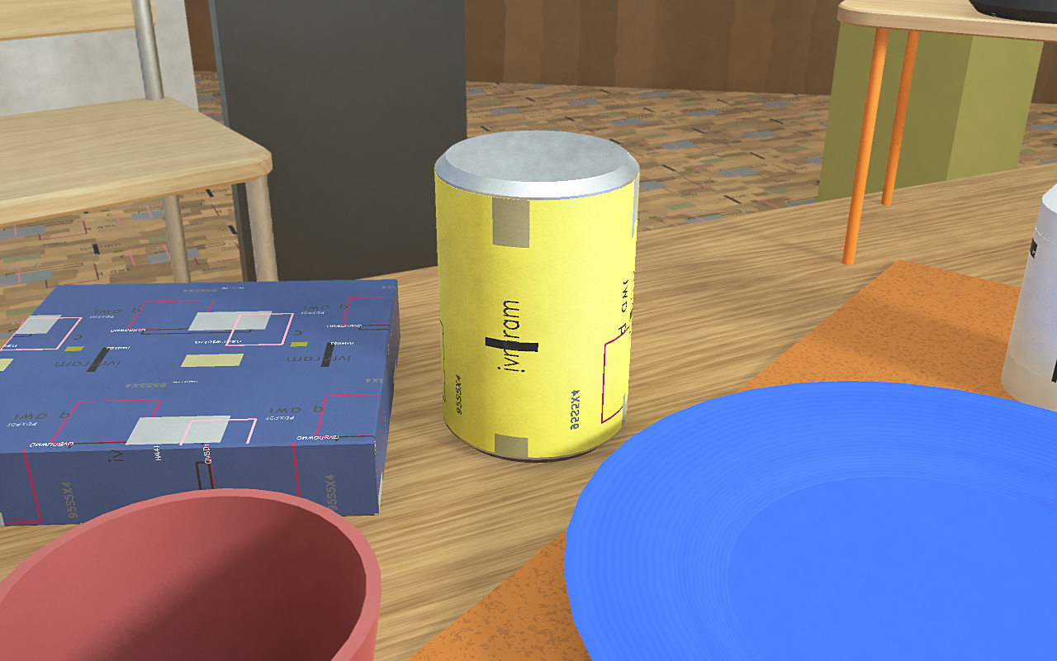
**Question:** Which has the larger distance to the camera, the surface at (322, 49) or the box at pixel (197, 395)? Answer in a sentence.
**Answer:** Of the surface at (322, 49) and the box at pixel (197, 395), the one sitting further away is the surface at (322, 49).

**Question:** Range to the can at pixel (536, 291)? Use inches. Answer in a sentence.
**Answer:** The range from the camera to the can at pixel (536, 291) is 14 inches.

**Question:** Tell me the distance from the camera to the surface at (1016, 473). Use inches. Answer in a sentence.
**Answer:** In this image, the depth of the surface at (1016, 473) is roughly 15 inches.

